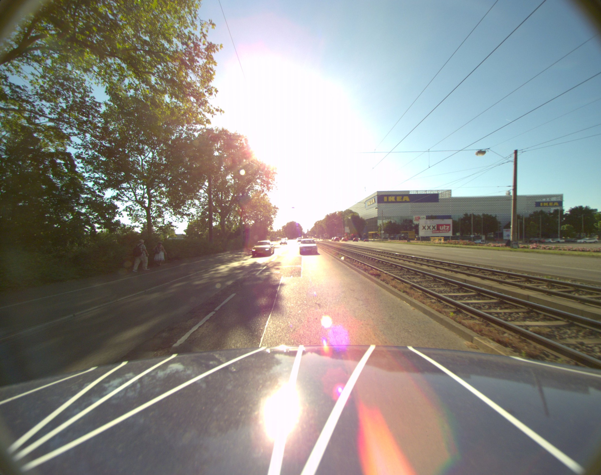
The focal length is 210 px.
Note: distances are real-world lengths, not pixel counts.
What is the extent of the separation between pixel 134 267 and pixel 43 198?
4.30 metres

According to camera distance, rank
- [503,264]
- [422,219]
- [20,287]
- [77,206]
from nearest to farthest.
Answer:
[20,287] < [77,206] < [503,264] < [422,219]

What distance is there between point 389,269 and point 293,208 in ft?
109

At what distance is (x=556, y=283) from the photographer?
7413 millimetres

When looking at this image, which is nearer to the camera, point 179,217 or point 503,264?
point 503,264

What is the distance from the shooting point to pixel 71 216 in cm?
910

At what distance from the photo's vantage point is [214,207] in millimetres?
27726

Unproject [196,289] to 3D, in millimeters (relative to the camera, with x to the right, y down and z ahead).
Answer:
(-3674, 1752, 7402)

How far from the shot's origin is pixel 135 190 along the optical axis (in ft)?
48.1

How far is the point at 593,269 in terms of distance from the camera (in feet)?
33.6

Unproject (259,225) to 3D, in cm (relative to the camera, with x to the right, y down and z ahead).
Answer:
(-1029, -358, 5182)

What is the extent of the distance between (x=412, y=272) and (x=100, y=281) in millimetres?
13522

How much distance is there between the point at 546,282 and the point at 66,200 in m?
17.8

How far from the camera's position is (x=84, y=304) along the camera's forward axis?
5888 mm

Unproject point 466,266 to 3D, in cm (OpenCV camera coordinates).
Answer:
(899, 143, 1151)

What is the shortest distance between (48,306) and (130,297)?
69.5 inches

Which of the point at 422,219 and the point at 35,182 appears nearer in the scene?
the point at 35,182

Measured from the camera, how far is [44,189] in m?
8.89

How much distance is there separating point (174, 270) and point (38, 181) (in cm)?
619

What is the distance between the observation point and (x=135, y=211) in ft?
56.6

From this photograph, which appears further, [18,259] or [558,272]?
[558,272]

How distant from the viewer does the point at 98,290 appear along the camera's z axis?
7406mm

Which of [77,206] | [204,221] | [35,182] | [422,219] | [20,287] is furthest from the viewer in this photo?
[422,219]
